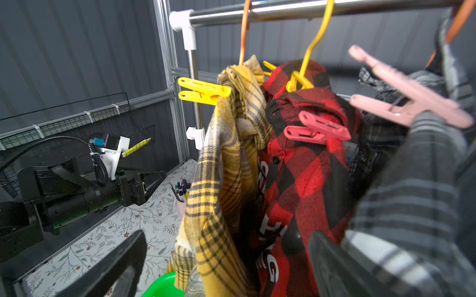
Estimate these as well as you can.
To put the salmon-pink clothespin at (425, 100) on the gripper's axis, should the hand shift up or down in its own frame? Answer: up
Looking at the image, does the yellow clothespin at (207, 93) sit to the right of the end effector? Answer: no
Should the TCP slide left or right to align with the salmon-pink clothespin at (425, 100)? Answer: right
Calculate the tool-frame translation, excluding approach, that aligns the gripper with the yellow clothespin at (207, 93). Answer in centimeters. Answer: 2.7 centimeters to the left, 5.4 centimeters up
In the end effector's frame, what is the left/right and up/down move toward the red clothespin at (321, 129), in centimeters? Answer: 7.5 centimeters to the right, 3.7 centimeters up
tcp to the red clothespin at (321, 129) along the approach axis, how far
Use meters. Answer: roughly 0.070 meters
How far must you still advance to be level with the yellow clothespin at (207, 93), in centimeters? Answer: roughly 12.4 centimeters
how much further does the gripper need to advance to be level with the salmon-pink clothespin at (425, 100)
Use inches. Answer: roughly 1.9 inches
